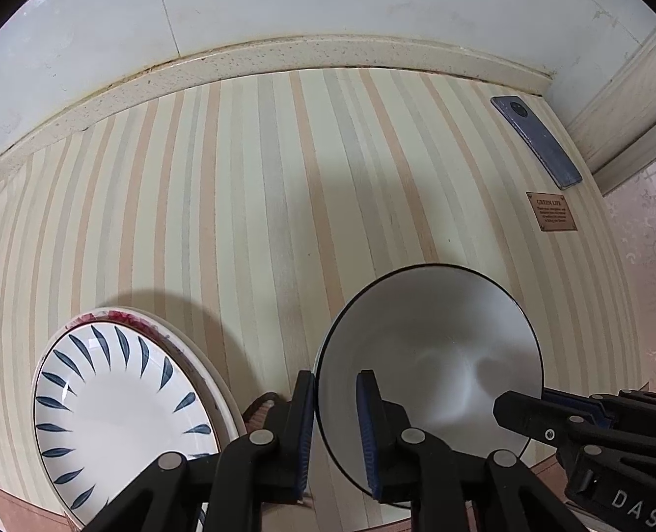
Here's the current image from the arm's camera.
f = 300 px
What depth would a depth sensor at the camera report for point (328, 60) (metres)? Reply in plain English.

0.31 meters or so.

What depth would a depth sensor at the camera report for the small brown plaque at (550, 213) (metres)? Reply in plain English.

0.27 meters or so.

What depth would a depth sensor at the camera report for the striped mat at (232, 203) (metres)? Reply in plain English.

0.24 meters or so.

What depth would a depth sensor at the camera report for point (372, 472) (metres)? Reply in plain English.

0.06 meters or so.

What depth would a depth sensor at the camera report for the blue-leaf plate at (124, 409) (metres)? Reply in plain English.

0.17 meters or so.

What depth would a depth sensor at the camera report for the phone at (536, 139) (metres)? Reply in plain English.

0.30 meters or so.

